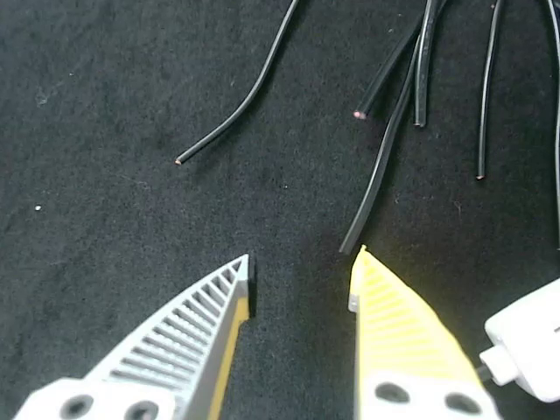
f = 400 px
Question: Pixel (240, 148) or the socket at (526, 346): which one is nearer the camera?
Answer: socket at (526, 346)

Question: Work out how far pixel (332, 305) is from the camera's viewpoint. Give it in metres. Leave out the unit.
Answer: 0.160

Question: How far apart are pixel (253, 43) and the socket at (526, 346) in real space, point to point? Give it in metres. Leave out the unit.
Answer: 0.158

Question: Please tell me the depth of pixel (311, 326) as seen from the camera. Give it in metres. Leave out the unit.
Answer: 0.160

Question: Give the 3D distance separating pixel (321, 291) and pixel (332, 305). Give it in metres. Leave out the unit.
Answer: 0.007

